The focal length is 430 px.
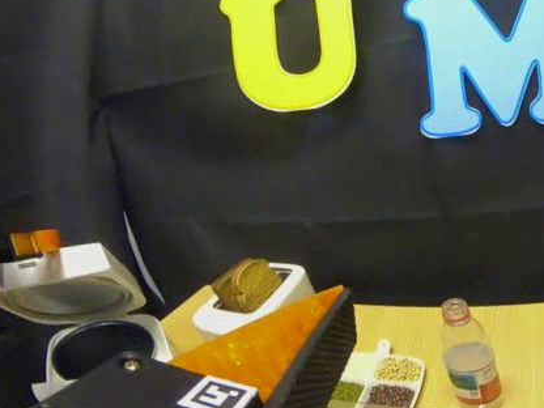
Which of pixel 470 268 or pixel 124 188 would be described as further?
pixel 124 188

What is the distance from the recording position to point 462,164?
2.277ft

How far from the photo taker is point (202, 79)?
0.913 m

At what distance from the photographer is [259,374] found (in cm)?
10.6

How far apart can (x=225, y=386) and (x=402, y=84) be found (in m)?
0.726

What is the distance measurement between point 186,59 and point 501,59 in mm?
682

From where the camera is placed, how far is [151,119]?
38.86 inches

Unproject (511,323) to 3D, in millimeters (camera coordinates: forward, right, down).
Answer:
(614, 375, 252)

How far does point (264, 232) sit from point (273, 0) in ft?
1.841

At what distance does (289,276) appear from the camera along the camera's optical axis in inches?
27.10

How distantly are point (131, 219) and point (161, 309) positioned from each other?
0.971 ft

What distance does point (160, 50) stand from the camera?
36.38 inches

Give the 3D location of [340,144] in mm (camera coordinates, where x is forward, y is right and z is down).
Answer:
(811, 135, -132)

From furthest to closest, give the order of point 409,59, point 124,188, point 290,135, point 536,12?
point 124,188
point 290,135
point 409,59
point 536,12

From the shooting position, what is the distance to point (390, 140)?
2.477 ft

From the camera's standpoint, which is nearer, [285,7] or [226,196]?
[285,7]

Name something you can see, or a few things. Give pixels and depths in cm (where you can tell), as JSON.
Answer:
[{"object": "toaster", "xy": [228, 322]}, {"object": "lid", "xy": [59, 277]}, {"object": "bottle", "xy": [471, 369], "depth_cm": 42.2}]

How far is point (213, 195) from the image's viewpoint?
3.310 feet
